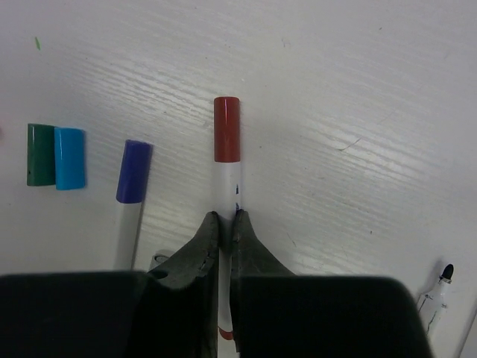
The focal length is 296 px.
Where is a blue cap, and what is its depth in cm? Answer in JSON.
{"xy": [69, 158], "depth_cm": 13.7}
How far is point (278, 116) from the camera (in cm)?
13.8
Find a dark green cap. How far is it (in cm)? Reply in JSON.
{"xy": [40, 154], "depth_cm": 13.6}
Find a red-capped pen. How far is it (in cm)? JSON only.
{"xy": [228, 187], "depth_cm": 13.8}
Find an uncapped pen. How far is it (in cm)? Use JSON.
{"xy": [440, 287], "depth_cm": 14.8}
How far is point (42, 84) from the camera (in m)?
0.141
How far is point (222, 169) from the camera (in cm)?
13.6
